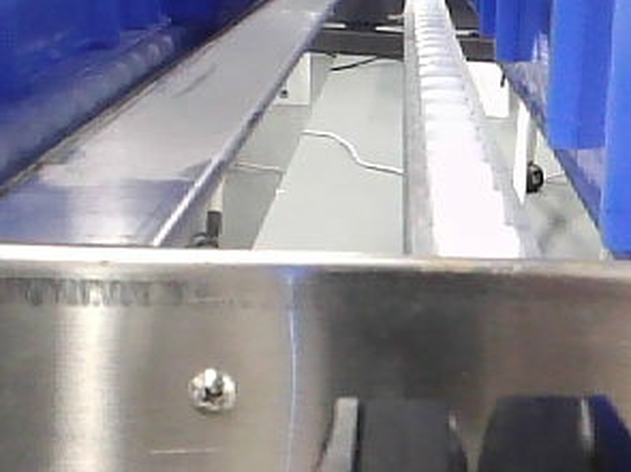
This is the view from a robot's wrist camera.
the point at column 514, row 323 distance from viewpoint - 21.1 cm
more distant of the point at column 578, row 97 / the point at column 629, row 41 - The point at column 578, row 97
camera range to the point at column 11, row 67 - 38.7 cm
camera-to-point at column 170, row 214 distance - 32.6 cm
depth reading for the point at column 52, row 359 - 21.7 cm
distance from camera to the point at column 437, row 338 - 21.2 cm
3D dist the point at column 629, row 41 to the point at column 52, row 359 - 14.6 cm
